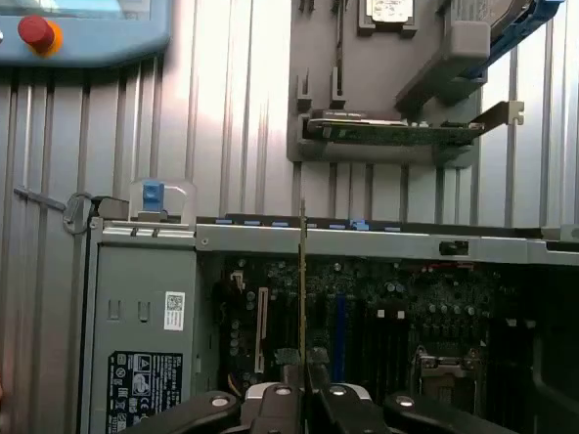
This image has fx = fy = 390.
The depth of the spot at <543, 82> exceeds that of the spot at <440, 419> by 35.6 centimeters.
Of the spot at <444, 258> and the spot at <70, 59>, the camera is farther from the spot at <70, 59>.
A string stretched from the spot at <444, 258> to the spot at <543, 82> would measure 31.6 centimeters.
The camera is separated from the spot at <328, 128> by 36.4 centimeters.
